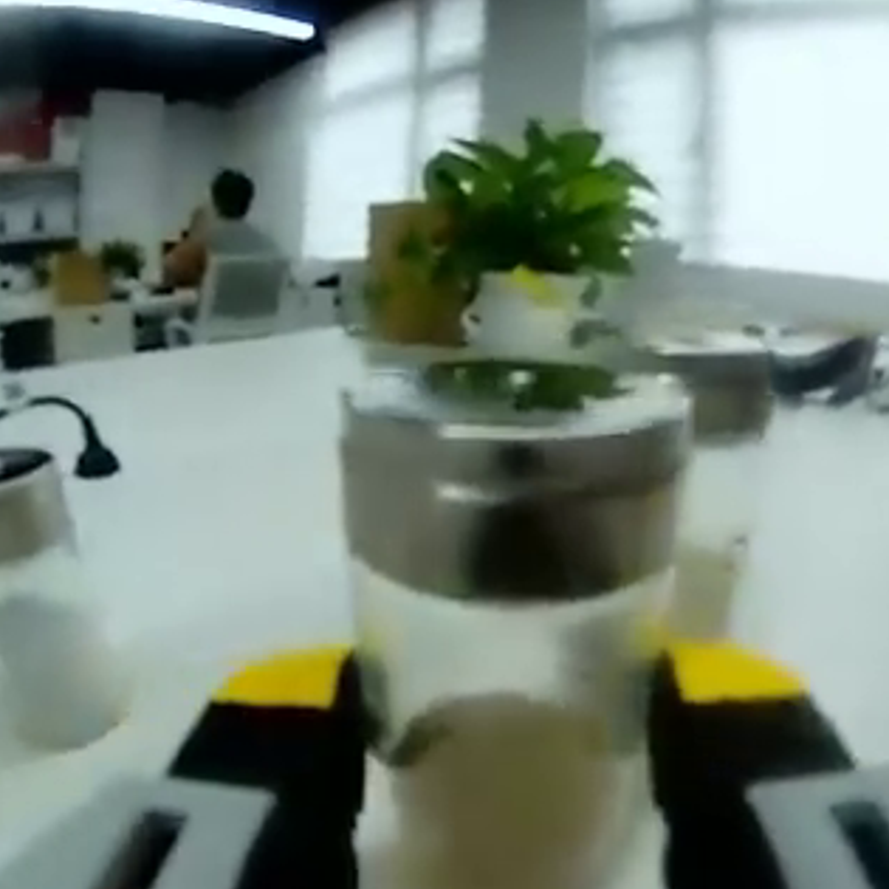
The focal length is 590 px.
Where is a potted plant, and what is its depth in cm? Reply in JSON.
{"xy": [540, 218], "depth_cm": 83.4}
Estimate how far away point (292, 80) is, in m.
4.010
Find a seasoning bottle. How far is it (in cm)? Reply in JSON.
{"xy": [63, 690], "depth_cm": 12.3}
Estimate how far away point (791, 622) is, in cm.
21.9
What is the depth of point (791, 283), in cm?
206.1
